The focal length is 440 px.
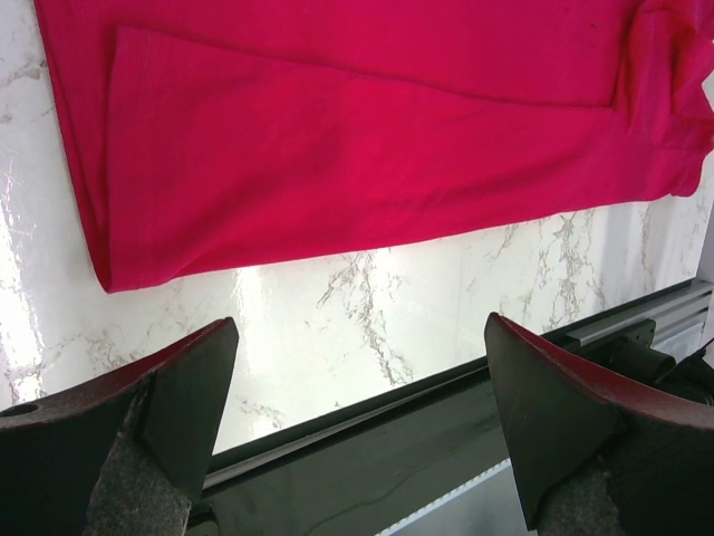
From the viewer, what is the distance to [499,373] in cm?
13.3

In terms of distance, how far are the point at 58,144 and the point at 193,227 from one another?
0.07m

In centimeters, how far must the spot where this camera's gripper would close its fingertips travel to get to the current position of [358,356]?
20.0

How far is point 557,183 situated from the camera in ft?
1.36

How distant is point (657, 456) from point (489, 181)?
329mm

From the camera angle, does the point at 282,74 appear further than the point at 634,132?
No

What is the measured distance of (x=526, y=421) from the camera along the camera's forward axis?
111 mm

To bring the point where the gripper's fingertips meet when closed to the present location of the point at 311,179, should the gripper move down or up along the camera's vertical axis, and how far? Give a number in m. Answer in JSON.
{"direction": "up", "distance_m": 0.077}

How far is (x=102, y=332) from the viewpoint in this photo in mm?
238

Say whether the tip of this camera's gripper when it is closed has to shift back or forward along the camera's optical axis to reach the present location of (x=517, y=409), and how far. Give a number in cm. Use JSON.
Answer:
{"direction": "back", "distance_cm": 3.2}

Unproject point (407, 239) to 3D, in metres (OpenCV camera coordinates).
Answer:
(0.034, -0.023, 0.335)

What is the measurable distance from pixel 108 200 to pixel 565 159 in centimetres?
38.2

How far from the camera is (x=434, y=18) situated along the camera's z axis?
30.2 centimetres

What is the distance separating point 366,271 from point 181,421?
23.1 cm

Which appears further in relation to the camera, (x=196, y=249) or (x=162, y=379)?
(x=196, y=249)

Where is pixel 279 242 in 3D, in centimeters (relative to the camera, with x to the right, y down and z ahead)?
(-5.3, -1.7, 28.0)

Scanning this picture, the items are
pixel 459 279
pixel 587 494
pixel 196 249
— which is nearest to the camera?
pixel 587 494

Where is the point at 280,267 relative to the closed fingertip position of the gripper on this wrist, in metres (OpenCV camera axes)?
(-0.053, -0.020, 0.139)

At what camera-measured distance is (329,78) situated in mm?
271

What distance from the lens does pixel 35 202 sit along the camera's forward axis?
0.21m

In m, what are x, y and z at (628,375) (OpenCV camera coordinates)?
(0.325, 0.129, 0.530)

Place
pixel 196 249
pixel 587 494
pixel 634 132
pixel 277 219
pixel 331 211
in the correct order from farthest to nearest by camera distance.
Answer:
pixel 634 132
pixel 331 211
pixel 277 219
pixel 196 249
pixel 587 494

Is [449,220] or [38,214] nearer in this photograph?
[38,214]

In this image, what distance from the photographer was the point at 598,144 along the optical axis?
437 mm

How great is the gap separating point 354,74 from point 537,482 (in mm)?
253

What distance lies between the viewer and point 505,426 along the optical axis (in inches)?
5.02

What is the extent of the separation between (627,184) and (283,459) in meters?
0.46
